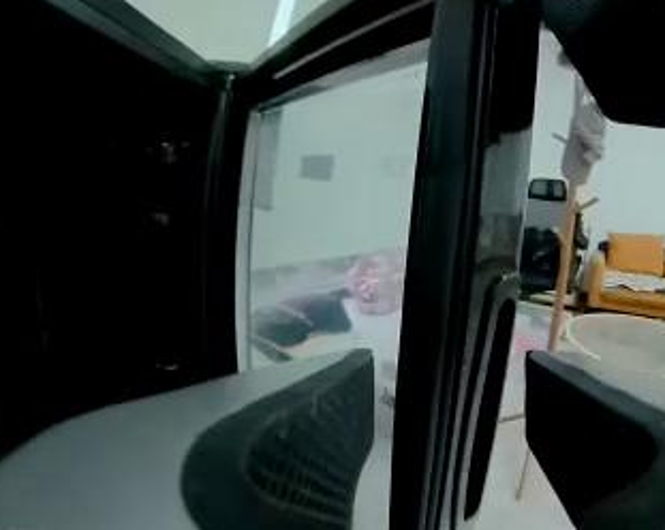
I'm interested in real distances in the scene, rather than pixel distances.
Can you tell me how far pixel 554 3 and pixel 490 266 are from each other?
0.459 feet

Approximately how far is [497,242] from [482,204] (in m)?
0.015

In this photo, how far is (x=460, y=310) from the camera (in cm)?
10.0

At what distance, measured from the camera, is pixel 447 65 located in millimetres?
86

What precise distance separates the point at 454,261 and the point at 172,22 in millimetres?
971

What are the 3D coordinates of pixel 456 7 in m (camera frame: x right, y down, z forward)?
(0.035, -0.084, 0.079)

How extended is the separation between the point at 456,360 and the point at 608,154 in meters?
3.288

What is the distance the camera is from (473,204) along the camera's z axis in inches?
3.60

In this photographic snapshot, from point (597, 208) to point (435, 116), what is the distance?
127.26 inches

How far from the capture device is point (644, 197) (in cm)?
195.1

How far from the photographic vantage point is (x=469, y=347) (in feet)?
0.341

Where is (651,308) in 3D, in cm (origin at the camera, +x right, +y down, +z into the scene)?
(226.5, 47.8, 166.9)

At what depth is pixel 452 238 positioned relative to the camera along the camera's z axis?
96 millimetres

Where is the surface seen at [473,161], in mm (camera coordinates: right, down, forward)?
(42, -31, 88)

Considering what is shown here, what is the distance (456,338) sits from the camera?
103 millimetres

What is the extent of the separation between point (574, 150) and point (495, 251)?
0.937m

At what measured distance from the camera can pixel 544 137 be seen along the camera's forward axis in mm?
2466

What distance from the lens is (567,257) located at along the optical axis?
0.807 m
